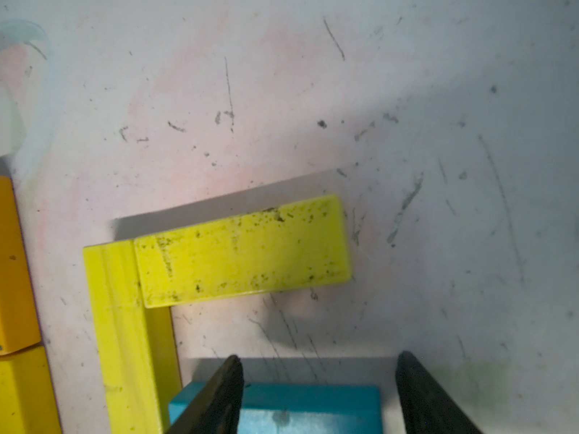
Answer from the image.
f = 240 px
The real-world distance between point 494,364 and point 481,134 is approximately 8.0 cm.
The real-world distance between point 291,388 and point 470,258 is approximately 9.0 cm.
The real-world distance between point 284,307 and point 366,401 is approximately 4.7 cm.
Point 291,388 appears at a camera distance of 10.5 cm.
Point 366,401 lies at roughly 9.1 cm from the camera.
